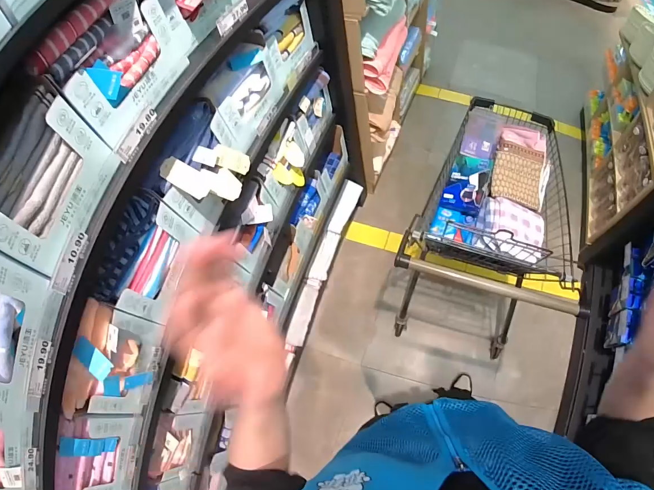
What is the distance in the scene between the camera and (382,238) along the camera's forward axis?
66.34 inches

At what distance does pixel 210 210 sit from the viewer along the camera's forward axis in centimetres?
68.1

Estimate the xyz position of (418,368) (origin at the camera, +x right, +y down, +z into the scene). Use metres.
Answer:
(0.390, 0.559, 1.450)

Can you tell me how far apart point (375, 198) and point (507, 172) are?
845 mm

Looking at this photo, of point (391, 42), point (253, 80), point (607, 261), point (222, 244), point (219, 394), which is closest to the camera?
point (219, 394)

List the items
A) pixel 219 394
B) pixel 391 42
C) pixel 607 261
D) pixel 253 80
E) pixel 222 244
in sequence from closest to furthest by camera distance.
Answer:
pixel 219 394 < pixel 253 80 < pixel 222 244 < pixel 391 42 < pixel 607 261

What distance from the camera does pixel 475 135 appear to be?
42.62 inches

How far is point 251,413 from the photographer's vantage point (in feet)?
1.050

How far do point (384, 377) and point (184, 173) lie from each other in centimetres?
125.7

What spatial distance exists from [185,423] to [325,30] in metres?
1.091

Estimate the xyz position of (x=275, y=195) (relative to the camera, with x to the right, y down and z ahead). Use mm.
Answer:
(-141, -133, 936)

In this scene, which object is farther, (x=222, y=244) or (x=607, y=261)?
(x=607, y=261)

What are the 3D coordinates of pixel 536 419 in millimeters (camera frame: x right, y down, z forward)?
(888, 810, 1200)

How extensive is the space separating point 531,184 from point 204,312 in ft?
3.571

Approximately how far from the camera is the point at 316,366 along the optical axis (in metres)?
1.536

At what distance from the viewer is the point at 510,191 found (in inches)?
38.93

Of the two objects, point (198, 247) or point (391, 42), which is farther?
point (391, 42)

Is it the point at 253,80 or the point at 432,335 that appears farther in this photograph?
the point at 432,335

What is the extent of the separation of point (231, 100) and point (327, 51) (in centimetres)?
41.1

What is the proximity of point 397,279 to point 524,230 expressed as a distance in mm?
803

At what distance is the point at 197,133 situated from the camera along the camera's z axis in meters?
0.594

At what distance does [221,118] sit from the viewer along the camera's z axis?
63.5 cm

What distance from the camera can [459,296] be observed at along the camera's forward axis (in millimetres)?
1539
